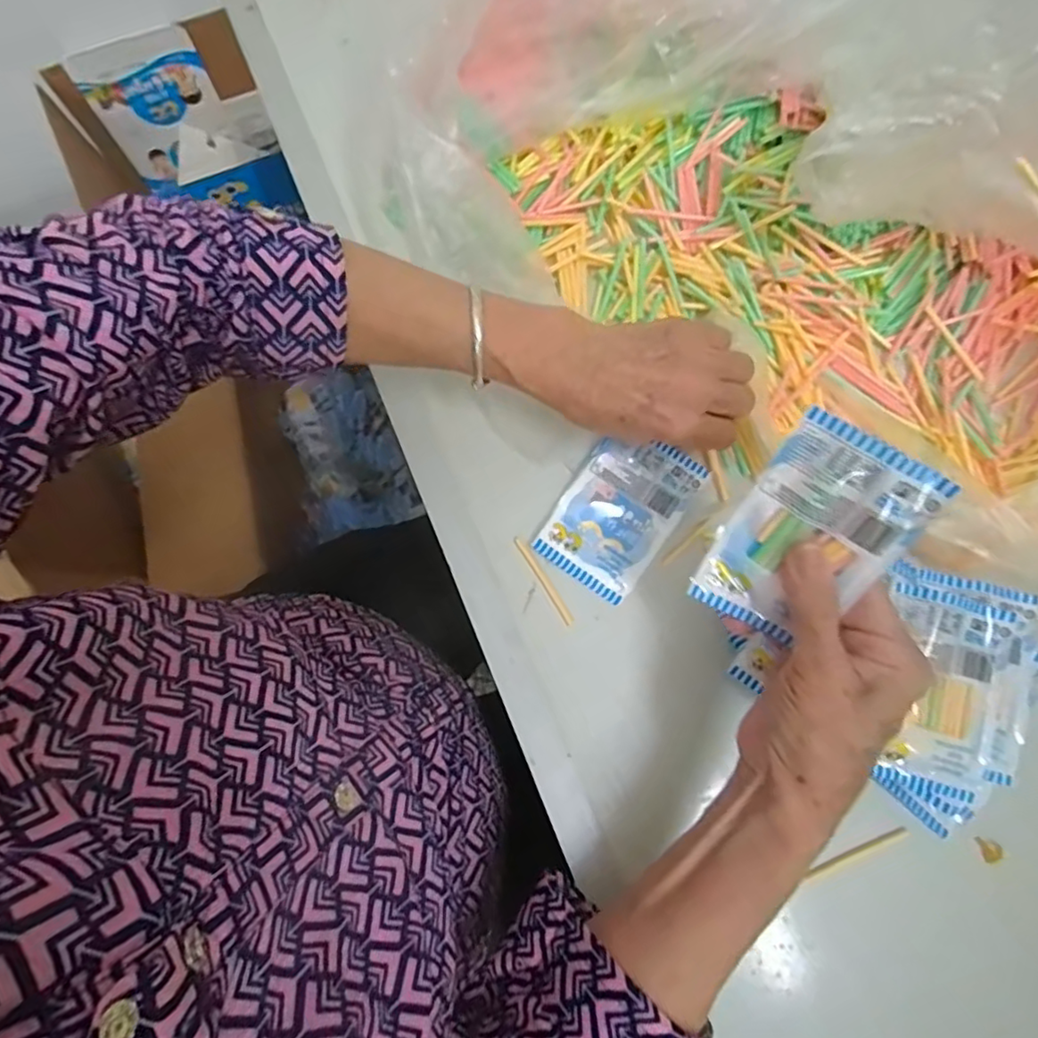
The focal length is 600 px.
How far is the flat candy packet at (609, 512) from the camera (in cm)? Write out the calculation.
Endpoints: (670, 446), (577, 582)
Real size ≈ 10.5 cm
Apparent size = sqrt((670 - 577)^2 + (582 - 446)^2) = 165 px
Depth = focal length * real size / apparent size = 600 * 10.5 / 165 = 38.2 cm
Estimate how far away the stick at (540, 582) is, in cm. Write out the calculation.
Endpoints: (516, 537), (570, 626)
Real size ≈ 6.6 cm
Apparent size = sqrt((570 - 516)^2 + (626 - 537)^2) = 104 px
Depth = focal length * real size / apparent size = 600 * 6.6 / 104 = 38.1 cm
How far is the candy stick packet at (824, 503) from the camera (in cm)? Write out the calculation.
Endpoints: (887, 442), (749, 626)
Real size ≈ 10.3 cm
Apparent size = sqrt((887 - 749)^2 + (626 - 442)^2) = 230 px
Depth = focal length * real size / apparent size = 600 * 10.3 / 230 = 26.9 cm
